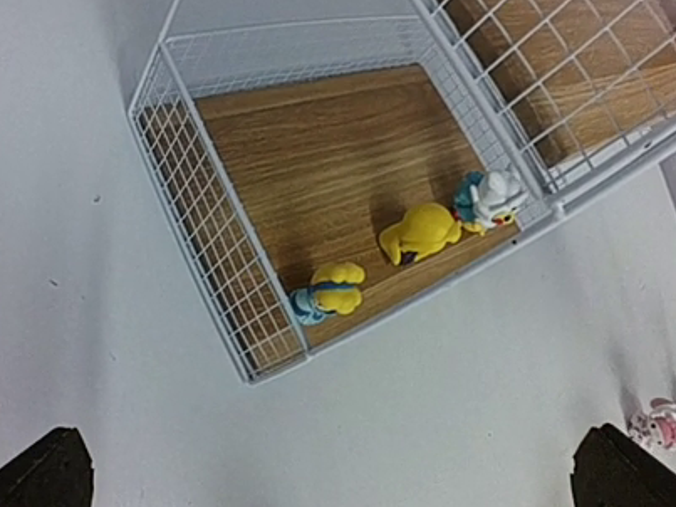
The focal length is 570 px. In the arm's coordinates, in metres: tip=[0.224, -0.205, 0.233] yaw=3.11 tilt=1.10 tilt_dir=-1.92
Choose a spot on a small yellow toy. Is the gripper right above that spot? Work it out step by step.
Small yellow toy: at (426, 227)
Spot straight below the gripper: (105, 475)
Gap right in the image ~ 0.175 m
Gap up in the image ~ 0.172 m
Image right, in the arm's axes = (cos(yaw), sin(yaw)) = (cos(3.11), sin(3.11)) = (-1.000, 0.032)
Image up, in the arm's axes = (-sin(yaw), cos(yaw)) = (-0.032, -1.000)
Move = gap right * image right + gap up * image up = 0.175 * (-1.000, 0.032) + 0.172 * (-0.032, -1.000) = (-0.181, -0.166) m
New position = tip + move = (0.224, -0.205) + (-0.181, -0.166) = (0.043, -0.371) m
Length of the move = sqrt((-0.181)**2 + (-0.166)**2) = 0.246 m
Lined up (within 0.02 m)? 0.246 >= 0.02, so no
